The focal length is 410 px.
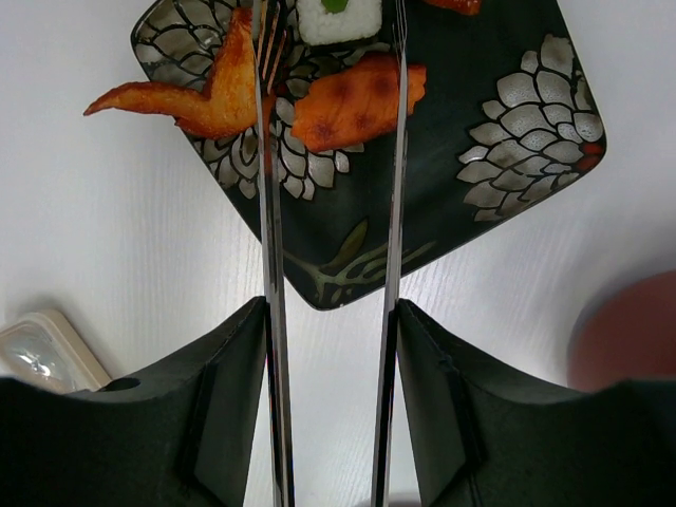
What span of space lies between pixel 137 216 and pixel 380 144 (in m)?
0.162

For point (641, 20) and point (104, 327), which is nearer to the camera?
point (641, 20)

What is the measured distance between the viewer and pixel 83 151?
253 millimetres

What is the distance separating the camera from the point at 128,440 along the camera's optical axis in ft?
0.168

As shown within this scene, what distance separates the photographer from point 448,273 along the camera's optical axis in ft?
0.875

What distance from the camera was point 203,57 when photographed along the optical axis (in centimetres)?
22.2

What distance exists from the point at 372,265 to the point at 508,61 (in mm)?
133

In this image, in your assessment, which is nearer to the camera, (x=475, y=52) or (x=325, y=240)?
(x=475, y=52)

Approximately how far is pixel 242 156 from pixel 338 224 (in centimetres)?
6.9

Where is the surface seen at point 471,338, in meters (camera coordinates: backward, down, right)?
(-0.281, 0.056, 0.090)

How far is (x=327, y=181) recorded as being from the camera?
0.245 m

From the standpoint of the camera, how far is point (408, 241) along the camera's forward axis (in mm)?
245

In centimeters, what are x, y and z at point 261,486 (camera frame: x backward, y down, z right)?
(-33.8, 19.0, -6.5)

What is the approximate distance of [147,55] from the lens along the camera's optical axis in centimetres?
21.5

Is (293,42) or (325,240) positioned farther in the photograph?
(325,240)

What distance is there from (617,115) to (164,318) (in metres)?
0.313

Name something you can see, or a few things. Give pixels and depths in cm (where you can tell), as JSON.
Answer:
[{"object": "black tray", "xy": [475, 107], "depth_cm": 22.6}, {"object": "white rice roll", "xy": [338, 15]}]

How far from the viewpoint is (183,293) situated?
0.929 ft
